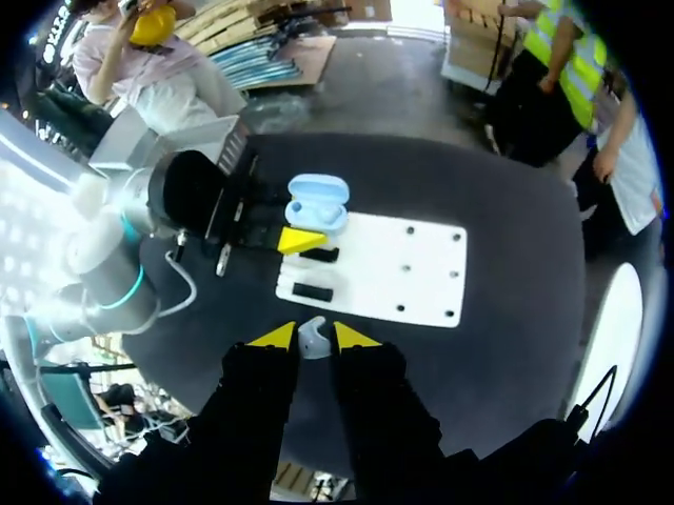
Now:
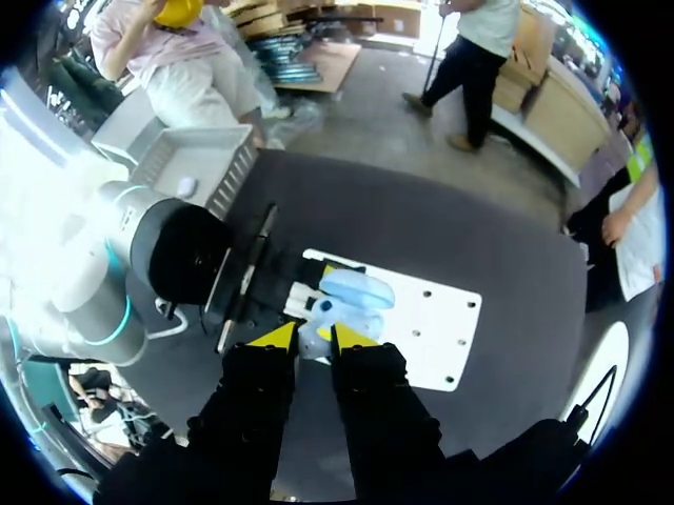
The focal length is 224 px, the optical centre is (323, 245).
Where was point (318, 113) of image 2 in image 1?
[303, 105]
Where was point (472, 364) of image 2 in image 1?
[470, 298]
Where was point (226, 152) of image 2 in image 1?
[218, 142]
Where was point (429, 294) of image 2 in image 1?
[412, 230]
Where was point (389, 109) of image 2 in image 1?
[371, 92]
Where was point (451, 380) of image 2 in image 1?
[451, 314]
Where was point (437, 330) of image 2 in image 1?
[427, 264]
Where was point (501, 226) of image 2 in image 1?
[476, 167]
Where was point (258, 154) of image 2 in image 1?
[247, 140]
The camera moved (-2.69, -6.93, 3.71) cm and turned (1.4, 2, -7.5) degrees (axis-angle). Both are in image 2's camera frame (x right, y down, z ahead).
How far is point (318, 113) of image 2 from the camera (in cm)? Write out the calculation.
In image 1: (303, 105)
Lens distortion: too large to triangulate
Depth ≈ 142.5 cm
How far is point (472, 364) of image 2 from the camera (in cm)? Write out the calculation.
In image 1: (470, 298)
Lens distortion: too large to triangulate
Depth ≈ 25.9 cm
